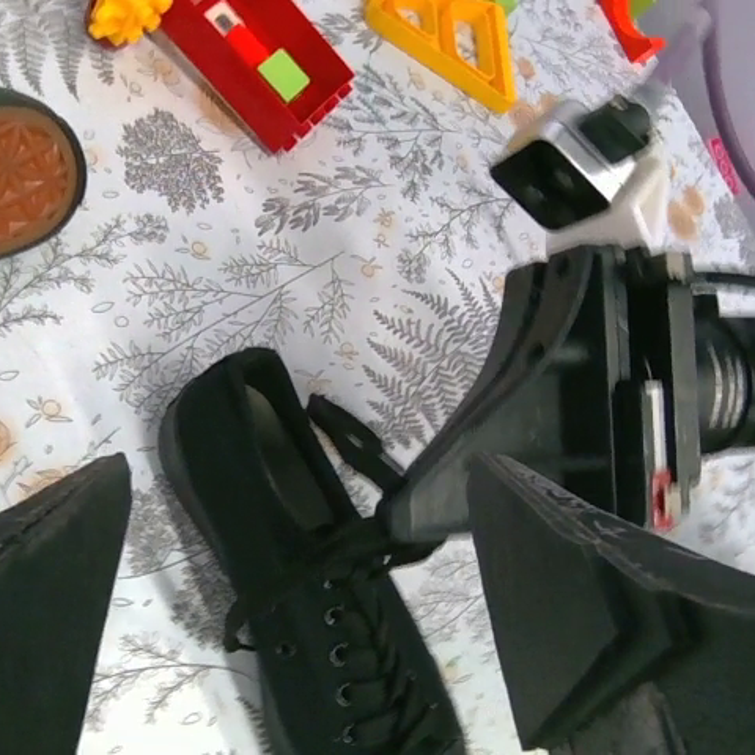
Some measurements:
Q: Distance from the jaw tips to the shoe @ (309,557) along the approach axis?
1. 4.2 cm
2. 8.8 cm
3. 18.2 cm
A: 1.
